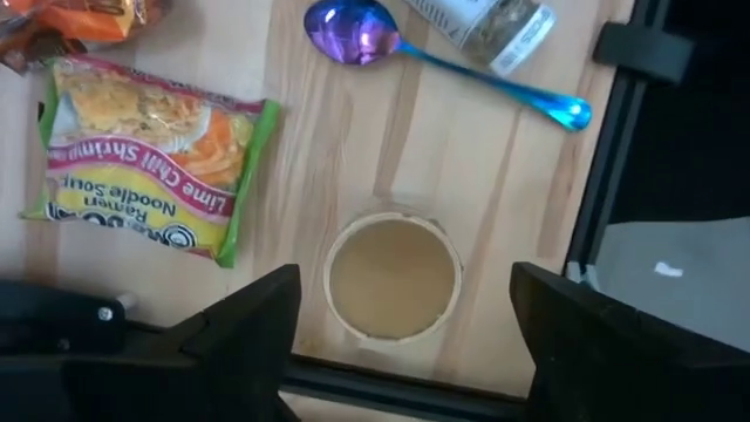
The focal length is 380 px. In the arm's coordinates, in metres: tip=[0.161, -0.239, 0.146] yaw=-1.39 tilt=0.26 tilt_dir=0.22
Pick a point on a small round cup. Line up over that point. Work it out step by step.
Small round cup: pixel (390, 278)
Where the gripper would land: (403, 250)
Error right in the image ≈ -0.005 m
Error up in the image ≈ -0.012 m
Image right, in the arm's axes = (cos(yaw), sin(yaw)) = (cos(-1.39), sin(-1.39)) = (0.180, -0.984)
Image up, in the arm's axes = (-sin(yaw), cos(yaw)) = (0.984, 0.180)
Move = error right * image right + error up * image up = -0.005 * (0.180, -0.984) + (-0.012) * (0.984, 0.180) = (-0.013, 0.003) m
Goal = tip + move = (0.161, -0.239) + (-0.013, 0.003) = (0.148, -0.236) m
Distance to move = sqrt((-0.013)^2 + 0.003^2) = 0.013 m
Lined up already (within 0.02 m)? 0.013 < 0.02, so yes
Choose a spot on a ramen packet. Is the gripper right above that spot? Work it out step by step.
Ramen packet: pixel (149, 158)
Where the gripper would land: (403, 250)
Error right in the image ≈ -0.148 m
Error up in the image ≈ 0.042 m
Image right, in the arm's axes = (cos(yaw), sin(yaw)) = (cos(-1.39), sin(-1.39)) = (0.180, -0.984)
Image up, in the arm's axes = (-sin(yaw), cos(yaw)) = (0.984, 0.180)
Move = error right * image right + error up * image up = -0.148 * (0.180, -0.984) + 0.042 * (0.984, 0.180) = (0.015, 0.153) m
Goal = tip + move = (0.161, -0.239) + (0.015, 0.153) = (0.176, -0.086) m
Distance to move = sqrt(0.015^2 + 0.153^2) = 0.154 m
Lined up (within 0.02 m)? 0.154 >= 0.02, so no
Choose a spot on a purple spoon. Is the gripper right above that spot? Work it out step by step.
Purple spoon: pixel (350, 28)
Where the gripper would land: (403, 250)
Error right in the image ≈ -0.029 m
Error up in the image ≈ 0.125 m
Image right, in the arm's axes = (cos(yaw), sin(yaw)) = (cos(-1.39), sin(-1.39)) = (0.180, -0.984)
Image up, in the arm's axes = (-sin(yaw), cos(yaw)) = (0.984, 0.180)
Move = error right * image right + error up * image up = -0.029 * (0.180, -0.984) + 0.125 * (0.984, 0.180) = (0.118, 0.051) m
Goal = tip + move = (0.161, -0.239) + (0.118, 0.051) = (0.279, -0.188) m
Distance to move = sqrt(0.118^2 + 0.051^2) = 0.129 m
Lined up (within 0.02 m)? 0.129 >= 0.02, so no
